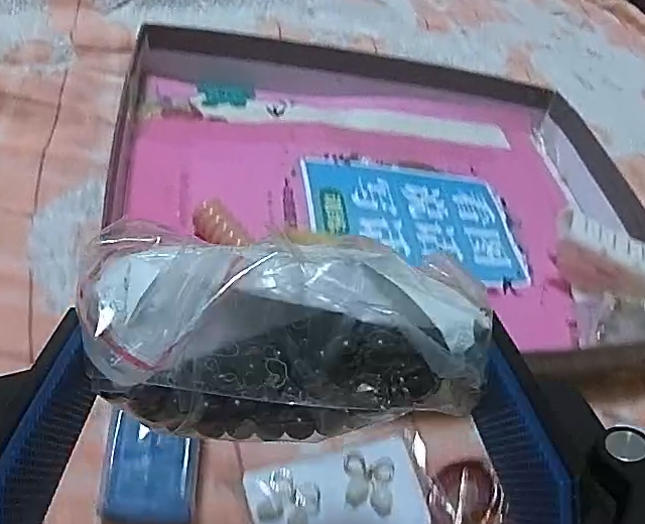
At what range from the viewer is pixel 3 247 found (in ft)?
0.837

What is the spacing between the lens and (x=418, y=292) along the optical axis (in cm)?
11.3

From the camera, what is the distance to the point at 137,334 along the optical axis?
0.101 m

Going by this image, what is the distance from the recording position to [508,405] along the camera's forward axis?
0.096 m

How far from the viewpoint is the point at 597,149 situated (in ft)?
1.301

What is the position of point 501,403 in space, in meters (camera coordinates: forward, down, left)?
(0.100, 0.024, -0.030)

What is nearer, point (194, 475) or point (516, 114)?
point (194, 475)

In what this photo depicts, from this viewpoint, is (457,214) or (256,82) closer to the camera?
(457,214)

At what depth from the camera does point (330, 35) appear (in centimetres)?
46.3

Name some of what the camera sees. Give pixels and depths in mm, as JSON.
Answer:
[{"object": "blue box", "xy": [144, 484], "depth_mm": 190}, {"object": "earring card", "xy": [329, 499], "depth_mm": 212}, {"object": "pink floor", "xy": [167, 91], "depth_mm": 362}]

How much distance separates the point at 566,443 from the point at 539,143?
39.9 centimetres

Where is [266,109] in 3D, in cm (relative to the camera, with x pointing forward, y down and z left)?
(37.7, -9.5, 3.5)

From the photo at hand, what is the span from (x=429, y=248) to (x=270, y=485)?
0.162 meters

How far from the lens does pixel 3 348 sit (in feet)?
0.733

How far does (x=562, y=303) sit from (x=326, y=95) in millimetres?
203

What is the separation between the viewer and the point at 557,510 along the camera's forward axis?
7.4 cm

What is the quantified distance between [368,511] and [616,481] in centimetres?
15.3

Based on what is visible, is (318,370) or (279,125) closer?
(318,370)
